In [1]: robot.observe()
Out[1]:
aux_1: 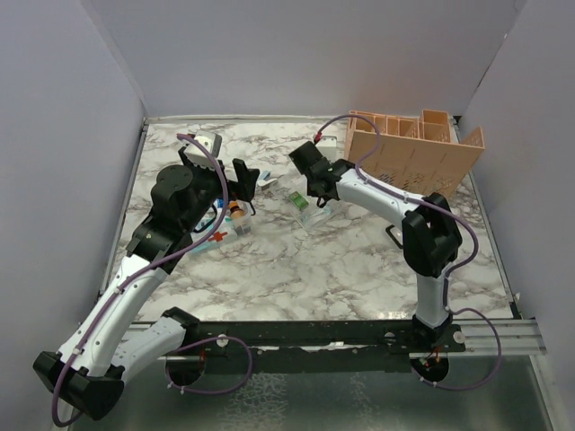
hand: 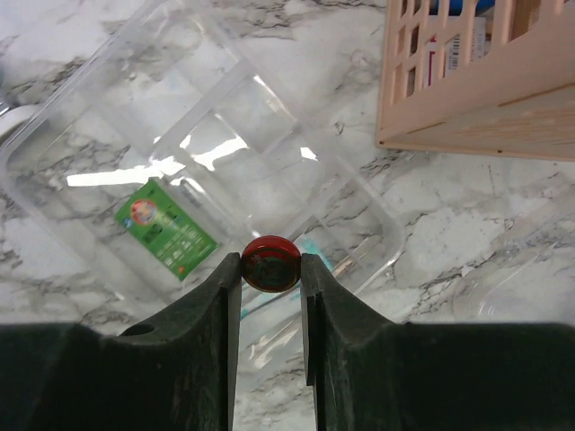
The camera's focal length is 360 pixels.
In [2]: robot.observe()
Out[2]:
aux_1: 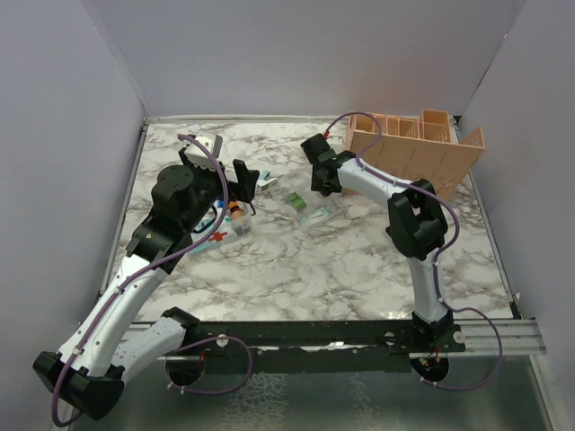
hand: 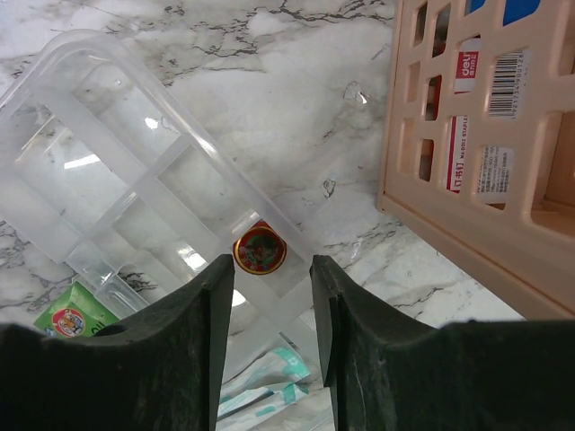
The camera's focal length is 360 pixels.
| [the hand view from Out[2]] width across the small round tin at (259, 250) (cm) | 2 |
